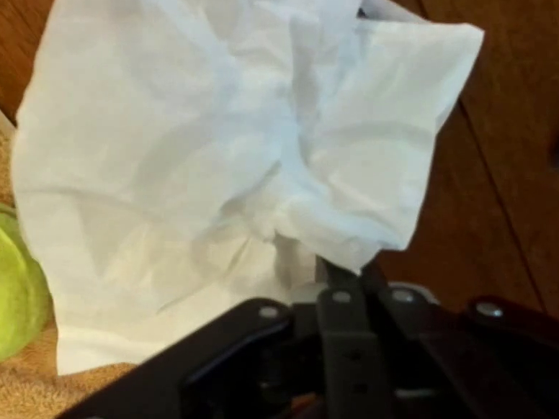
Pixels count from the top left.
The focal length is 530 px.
> Range to the spot at (543, 281)? (in cm) Digits only.
25.2
> Range to the spot at (521, 187)? (in cm) Digits only.
23.3
> Range to the spot at (492, 373)? (in cm) Digits only.
9.5
> Range to the spot at (389, 277)? (in cm) Digits only.
24.8
> Range to the spot at (323, 312)? (in cm) Digits only.
12.3
> Range to the spot at (329, 409)? (in cm) Digits only.
8.4
> Is the spot at (530, 330) more than 8.2 centimetres from where the picture was taken?
yes
> For the log: distance between the spot at (530, 330) and the spot at (329, 409)? (in cm) Digits only.
5.6
